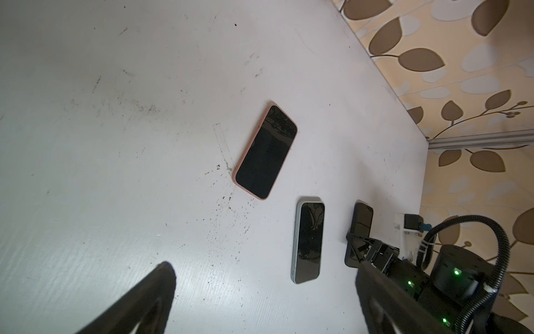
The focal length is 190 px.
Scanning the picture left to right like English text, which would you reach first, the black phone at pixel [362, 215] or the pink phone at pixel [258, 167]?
The pink phone.
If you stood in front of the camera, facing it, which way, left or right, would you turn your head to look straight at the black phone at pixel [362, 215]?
Left.
